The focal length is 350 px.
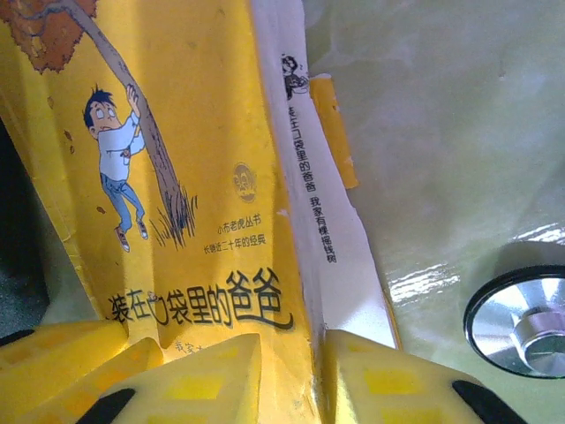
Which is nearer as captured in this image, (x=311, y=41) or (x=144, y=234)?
(x=311, y=41)

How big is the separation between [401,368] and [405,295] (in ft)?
0.195

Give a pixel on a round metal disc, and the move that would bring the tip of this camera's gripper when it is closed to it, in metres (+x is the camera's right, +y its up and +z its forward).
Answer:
(521,322), offset (0.075, 0.001, 0.017)

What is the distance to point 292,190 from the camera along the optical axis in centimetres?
8.8

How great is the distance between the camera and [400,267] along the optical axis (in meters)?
0.122

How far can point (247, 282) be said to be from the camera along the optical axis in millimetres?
101

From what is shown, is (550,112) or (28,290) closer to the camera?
(550,112)

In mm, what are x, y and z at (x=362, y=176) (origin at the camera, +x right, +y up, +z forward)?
(26, 12, 117)

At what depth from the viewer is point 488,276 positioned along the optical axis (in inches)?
4.47

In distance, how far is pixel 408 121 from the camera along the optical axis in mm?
107

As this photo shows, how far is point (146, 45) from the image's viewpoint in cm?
10.3

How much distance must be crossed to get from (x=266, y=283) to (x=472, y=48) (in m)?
0.088

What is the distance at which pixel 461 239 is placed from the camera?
11.3cm

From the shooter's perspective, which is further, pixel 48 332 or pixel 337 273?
pixel 48 332

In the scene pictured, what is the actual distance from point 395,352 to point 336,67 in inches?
3.31

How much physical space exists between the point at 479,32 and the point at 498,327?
0.300ft

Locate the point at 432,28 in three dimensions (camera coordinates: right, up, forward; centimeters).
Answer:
(4.2, 5.3, 9.7)

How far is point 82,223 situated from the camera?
0.479 feet
